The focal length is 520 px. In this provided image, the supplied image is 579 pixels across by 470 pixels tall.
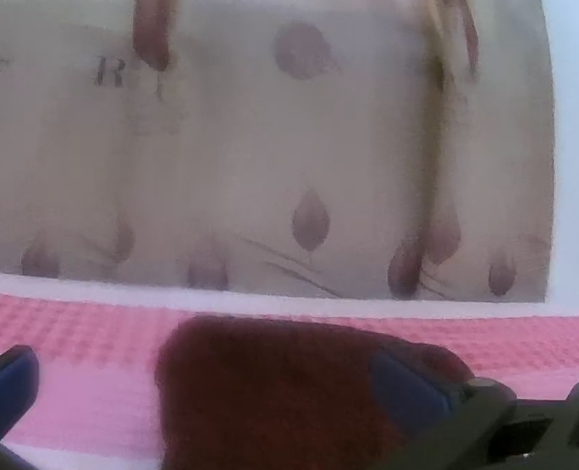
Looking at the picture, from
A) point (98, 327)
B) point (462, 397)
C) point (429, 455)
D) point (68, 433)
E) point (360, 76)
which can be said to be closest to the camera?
point (429, 455)

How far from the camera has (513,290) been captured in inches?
29.74

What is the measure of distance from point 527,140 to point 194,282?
0.506 m

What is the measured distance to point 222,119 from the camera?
602 mm

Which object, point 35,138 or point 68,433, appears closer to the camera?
point 68,433

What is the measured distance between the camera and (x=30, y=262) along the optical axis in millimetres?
589

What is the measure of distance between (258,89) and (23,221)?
329 mm

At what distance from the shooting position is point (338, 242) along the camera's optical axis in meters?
0.682

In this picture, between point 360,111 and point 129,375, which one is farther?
point 360,111

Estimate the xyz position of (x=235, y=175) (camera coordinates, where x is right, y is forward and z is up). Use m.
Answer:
(-0.065, 0.627, 0.073)

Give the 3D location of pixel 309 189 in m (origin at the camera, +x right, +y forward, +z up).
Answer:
(0.026, 0.653, 0.057)

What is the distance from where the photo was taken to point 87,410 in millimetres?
375

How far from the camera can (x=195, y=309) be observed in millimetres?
588

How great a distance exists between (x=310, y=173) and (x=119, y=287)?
0.276 metres

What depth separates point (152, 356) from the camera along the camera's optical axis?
47.4 centimetres

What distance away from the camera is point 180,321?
1.820 feet

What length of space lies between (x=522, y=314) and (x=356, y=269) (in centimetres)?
26.5

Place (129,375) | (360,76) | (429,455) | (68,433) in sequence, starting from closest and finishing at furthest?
(429,455) < (68,433) < (129,375) < (360,76)

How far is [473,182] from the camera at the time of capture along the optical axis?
2.166 feet

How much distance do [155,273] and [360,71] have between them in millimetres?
359

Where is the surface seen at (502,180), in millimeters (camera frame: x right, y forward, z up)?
(303, 685, 74)

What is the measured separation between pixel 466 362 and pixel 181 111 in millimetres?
435

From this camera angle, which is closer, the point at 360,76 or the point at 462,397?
the point at 462,397
